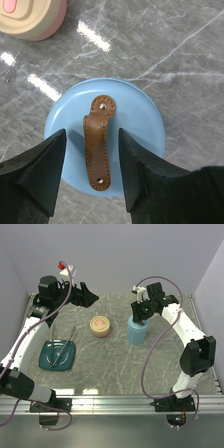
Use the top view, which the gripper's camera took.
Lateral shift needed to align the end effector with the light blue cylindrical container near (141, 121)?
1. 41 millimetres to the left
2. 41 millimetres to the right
2. 41 millimetres to the right
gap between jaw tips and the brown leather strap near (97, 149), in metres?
0.014 metres
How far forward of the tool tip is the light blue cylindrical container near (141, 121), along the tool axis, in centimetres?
0.8 centimetres
